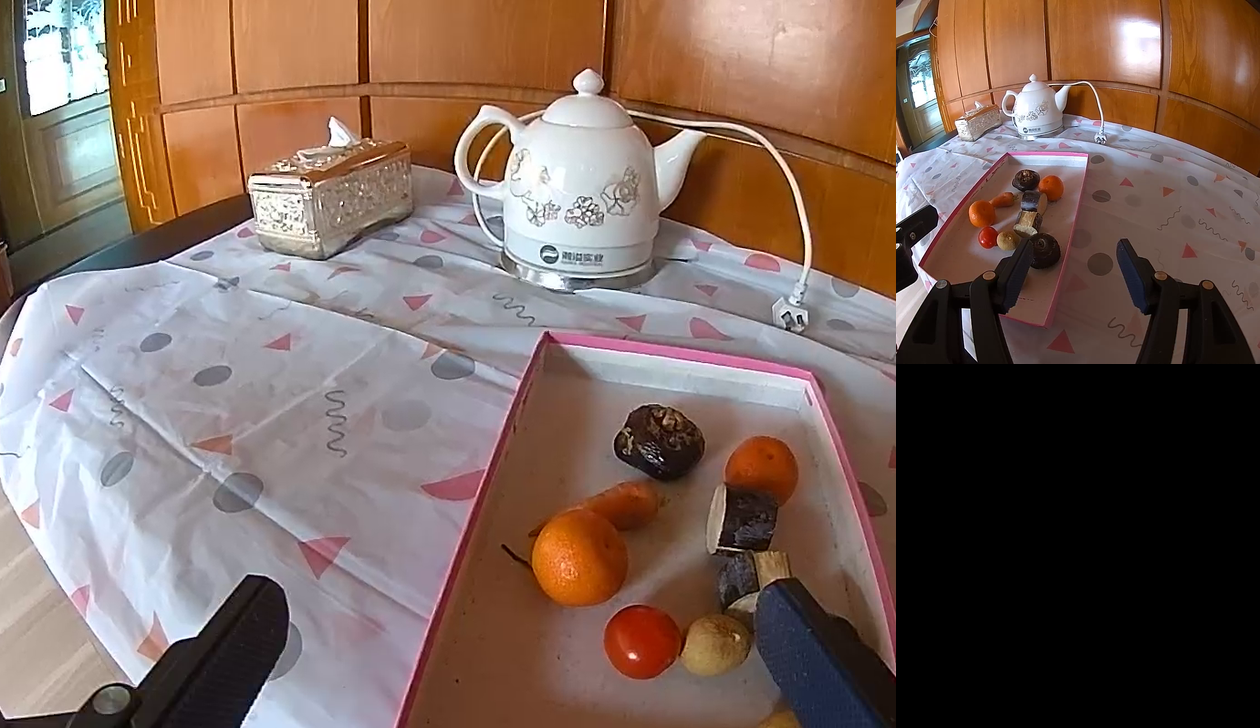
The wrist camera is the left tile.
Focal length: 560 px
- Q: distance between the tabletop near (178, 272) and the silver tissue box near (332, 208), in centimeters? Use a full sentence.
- Going straight from the tabletop near (178, 272) to the silver tissue box near (332, 208) covers 20.0 centimeters.
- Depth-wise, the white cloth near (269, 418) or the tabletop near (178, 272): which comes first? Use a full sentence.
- Comparing the white cloth near (269, 418) and the tabletop near (178, 272), the smaller distance from the camera belongs to the white cloth.
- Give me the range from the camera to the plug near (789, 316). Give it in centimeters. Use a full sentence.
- From the lens, the plug near (789, 316) is about 41.1 centimeters away.
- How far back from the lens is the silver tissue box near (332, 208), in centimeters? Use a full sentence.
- From where the picture was taken, the silver tissue box near (332, 208) is about 58.5 centimeters away.
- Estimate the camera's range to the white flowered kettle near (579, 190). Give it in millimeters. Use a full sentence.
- The camera sees the white flowered kettle near (579, 190) at a depth of 452 millimeters.
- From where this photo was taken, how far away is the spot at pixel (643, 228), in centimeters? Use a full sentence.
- From where the picture was taken, the spot at pixel (643, 228) is about 47.6 centimeters away.
